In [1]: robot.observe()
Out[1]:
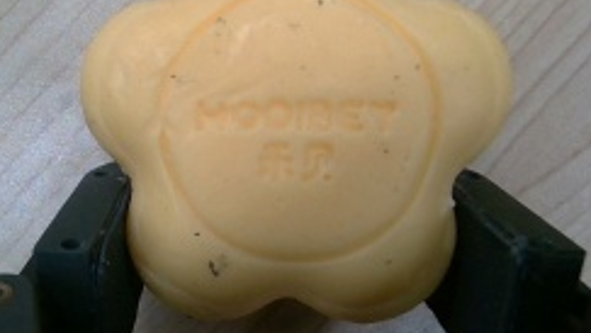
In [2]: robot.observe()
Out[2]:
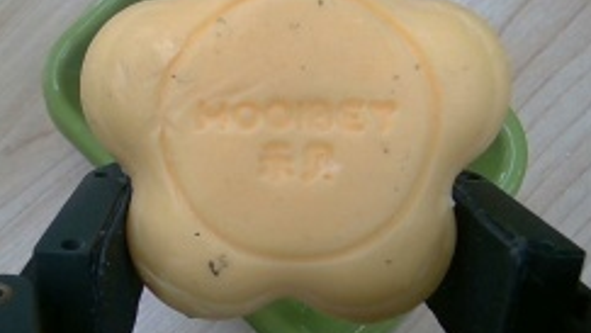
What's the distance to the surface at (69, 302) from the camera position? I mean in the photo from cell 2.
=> 6.3 cm
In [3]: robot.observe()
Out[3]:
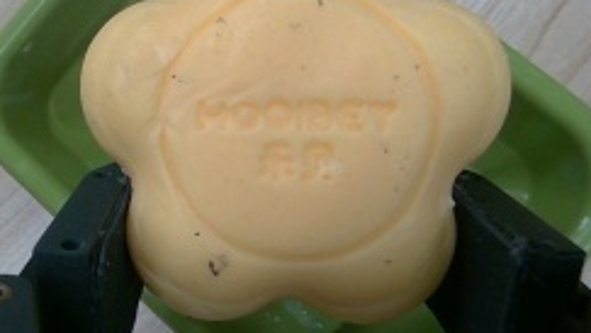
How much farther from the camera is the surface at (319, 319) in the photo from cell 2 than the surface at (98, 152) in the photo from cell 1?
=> 3.7 cm
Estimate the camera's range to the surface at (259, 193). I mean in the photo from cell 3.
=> 6.4 cm
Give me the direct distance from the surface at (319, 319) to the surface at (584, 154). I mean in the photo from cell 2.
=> 11.1 cm
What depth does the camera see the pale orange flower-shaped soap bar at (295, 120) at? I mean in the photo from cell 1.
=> 6.1 cm
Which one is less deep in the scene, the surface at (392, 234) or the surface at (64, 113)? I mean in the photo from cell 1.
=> The surface at (392, 234)
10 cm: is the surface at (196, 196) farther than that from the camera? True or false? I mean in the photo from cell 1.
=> False
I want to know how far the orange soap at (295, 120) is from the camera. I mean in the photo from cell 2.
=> 6.3 cm
